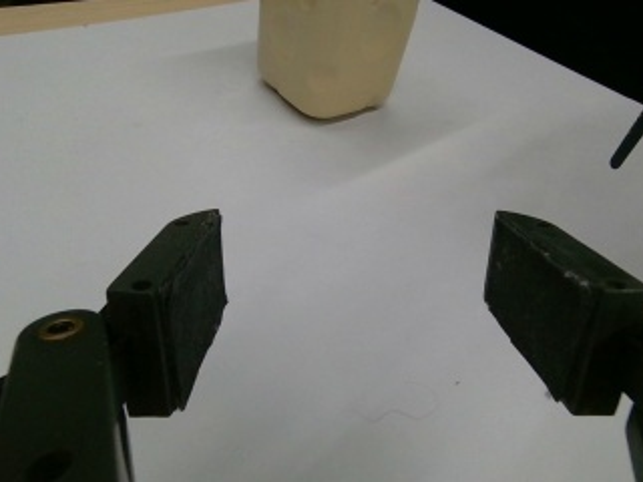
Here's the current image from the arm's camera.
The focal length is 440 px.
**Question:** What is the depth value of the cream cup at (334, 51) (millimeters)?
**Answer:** Close to 259 mm.

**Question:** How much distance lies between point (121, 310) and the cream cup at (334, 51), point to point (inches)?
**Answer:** It's about 9.0 in.

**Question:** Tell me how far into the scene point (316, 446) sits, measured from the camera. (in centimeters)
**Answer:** Approximately 15.6 cm.

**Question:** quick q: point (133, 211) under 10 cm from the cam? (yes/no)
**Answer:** No.

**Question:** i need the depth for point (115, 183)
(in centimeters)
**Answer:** Around 22.9 cm.

